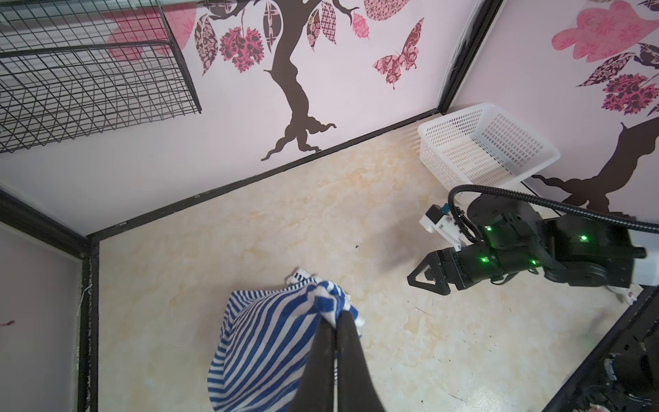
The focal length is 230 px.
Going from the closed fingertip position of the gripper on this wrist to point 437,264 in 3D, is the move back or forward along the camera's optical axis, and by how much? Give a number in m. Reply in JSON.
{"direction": "forward", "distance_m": 0.305}

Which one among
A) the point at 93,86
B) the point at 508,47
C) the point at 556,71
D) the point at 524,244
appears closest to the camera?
the point at 524,244

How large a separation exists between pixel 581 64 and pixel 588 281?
0.586 m

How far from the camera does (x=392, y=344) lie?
45.9 cm

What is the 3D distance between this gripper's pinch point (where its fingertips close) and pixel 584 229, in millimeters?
378

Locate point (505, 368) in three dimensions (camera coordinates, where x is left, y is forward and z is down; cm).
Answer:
(-33.6, 44.9, 31.5)

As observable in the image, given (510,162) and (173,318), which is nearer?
(173,318)

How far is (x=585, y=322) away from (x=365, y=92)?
0.749m

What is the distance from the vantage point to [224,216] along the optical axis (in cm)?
59.1

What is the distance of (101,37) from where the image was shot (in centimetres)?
34.3

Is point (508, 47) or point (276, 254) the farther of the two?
point (508, 47)

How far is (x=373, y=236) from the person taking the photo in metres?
0.587

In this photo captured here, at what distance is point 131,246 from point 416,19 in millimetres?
895

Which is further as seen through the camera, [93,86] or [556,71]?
[556,71]

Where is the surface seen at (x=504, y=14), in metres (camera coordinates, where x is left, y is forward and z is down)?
(-0.505, 0.677, -0.502)

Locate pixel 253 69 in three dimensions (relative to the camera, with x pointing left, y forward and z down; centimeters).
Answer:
(17.2, 49.6, -25.7)

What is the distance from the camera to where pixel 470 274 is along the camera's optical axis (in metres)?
0.387

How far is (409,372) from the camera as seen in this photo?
0.437 metres

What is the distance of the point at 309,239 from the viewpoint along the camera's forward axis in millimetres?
571

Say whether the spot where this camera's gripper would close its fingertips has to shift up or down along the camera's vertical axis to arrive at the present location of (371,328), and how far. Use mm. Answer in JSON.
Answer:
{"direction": "down", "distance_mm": 203}

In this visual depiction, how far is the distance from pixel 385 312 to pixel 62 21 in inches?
26.61

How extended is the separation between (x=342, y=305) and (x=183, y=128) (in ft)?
1.844

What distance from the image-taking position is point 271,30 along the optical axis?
460 millimetres

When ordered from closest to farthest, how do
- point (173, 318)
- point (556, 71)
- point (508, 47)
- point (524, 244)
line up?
point (524, 244) < point (173, 318) < point (556, 71) < point (508, 47)

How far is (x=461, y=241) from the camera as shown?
42.2 cm

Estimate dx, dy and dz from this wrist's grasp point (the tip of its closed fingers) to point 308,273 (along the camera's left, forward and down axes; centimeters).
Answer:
(5.5, 43.3, 11.2)

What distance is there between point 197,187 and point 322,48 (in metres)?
0.467
